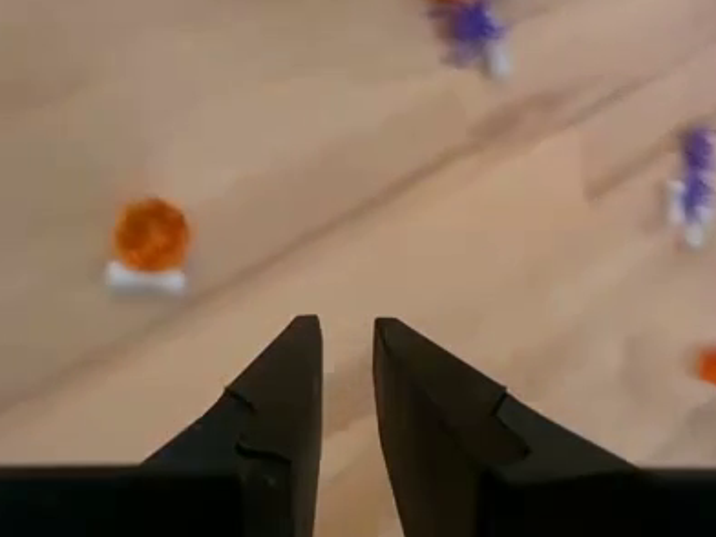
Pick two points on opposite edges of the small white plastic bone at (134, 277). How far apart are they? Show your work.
Physical span ≈ 2.5 cm
Opposite edges: (106, 275), (184, 281)
Span in the image = √((184 − 106)² + (281 − 275)²) = 78 px
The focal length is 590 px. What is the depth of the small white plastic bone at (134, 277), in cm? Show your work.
Depth = focal length × physical span ÷ span in the image = 590 × 2.5 ÷ 78 = 18.9 cm
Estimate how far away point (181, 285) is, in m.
0.20
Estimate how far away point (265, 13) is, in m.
0.20
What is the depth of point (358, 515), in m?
0.26
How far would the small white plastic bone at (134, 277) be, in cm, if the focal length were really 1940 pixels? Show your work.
Depth = focal length × physical span ÷ span in the image = 1940 × 2.5 ÷ 78 = 62.2 cm
